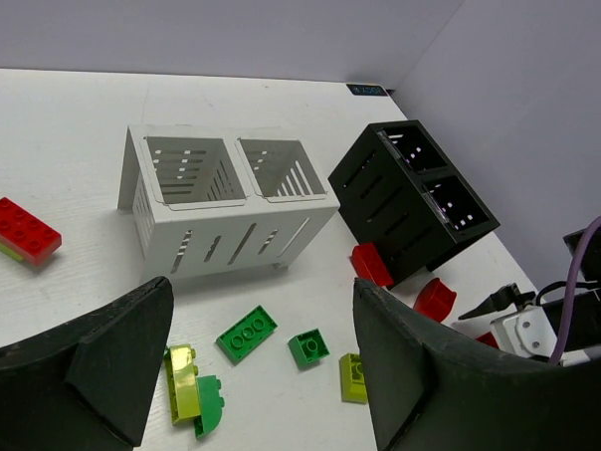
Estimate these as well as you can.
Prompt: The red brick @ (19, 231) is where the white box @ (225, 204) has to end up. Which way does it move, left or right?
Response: left

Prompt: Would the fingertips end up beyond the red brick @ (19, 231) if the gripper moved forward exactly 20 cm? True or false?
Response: true

